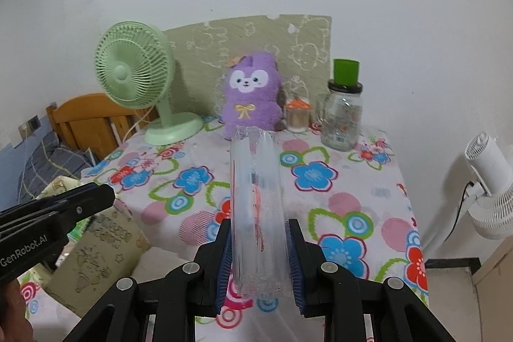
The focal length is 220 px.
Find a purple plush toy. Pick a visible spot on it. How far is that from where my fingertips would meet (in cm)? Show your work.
Where the fingertips would meet: at (260, 230), depth: about 12.9 cm
Purple plush toy: at (253, 81), depth: about 46.4 cm
Ahead = object depth - fingertip depth = 46.4 - 12.9 = 33.5 cm
Right of the fingertips: about -1.3 cm
Down from the fingertips: about -23.5 cm
Total distance = sqrt(ahead^2 + right^2 + down^2) = sqrt(33.5^2 + (-1.3)^2 + (-23.5)^2) = 40.9 cm
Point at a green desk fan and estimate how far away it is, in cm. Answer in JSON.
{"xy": [134, 53], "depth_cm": 34.7}
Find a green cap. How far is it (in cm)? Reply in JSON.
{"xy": [346, 69], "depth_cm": 35.5}
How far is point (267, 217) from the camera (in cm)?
11.2
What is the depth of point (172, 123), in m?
0.567
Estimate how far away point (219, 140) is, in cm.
51.1
